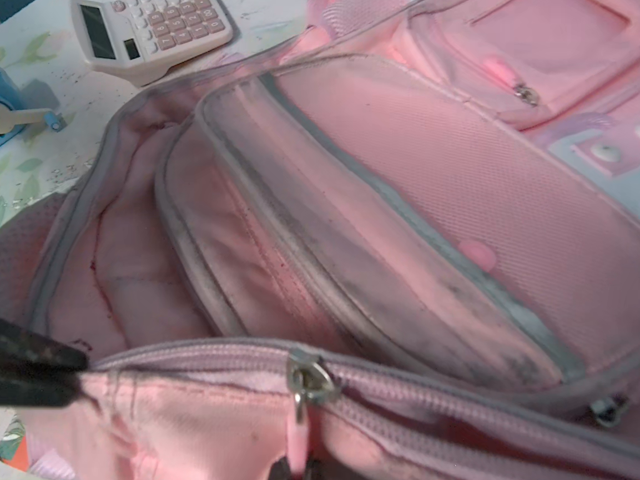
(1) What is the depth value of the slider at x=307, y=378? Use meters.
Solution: 0.082 meters.
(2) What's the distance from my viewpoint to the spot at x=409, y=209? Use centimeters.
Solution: The camera is 16.4 centimeters from the spot at x=409, y=209.
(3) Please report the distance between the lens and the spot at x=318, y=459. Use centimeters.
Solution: Somewhere near 8.3 centimeters.
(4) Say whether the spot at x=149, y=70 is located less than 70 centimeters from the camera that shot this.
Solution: Yes.
